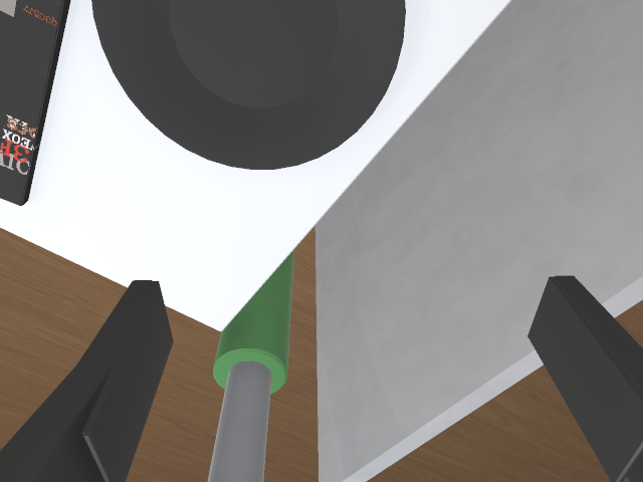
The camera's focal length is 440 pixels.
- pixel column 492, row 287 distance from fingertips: 34.2 cm
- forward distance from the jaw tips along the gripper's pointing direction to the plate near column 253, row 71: 29.2 cm
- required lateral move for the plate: left
